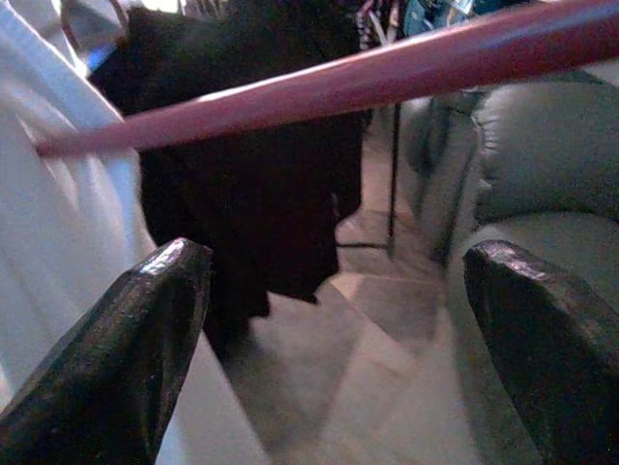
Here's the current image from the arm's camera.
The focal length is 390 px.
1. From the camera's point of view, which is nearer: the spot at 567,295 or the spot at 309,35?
the spot at 567,295
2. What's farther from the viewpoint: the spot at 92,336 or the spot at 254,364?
the spot at 254,364
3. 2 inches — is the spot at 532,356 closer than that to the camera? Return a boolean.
false
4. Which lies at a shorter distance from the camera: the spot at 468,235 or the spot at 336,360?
the spot at 468,235
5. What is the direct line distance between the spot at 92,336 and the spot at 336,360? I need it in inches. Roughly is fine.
33 inches
